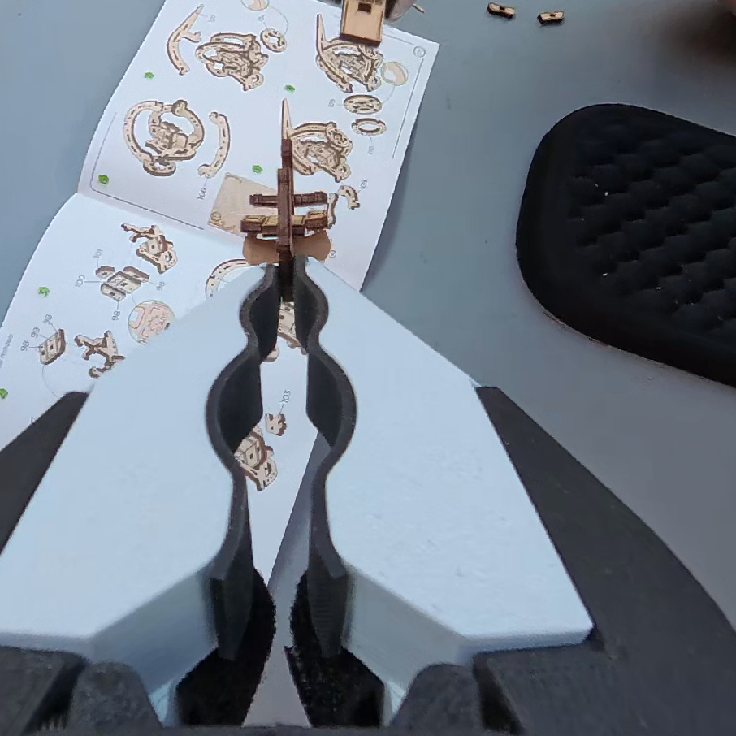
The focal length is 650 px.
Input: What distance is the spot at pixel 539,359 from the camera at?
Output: Maybe 0.325 m.
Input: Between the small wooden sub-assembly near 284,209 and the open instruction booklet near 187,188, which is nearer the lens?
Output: The nearer one is the small wooden sub-assembly.
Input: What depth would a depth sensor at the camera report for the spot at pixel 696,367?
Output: It's 0.335 m away.
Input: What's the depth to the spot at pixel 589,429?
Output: About 0.323 m from the camera.
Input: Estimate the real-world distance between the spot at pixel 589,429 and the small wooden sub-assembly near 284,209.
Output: They're about 0.222 m apart.
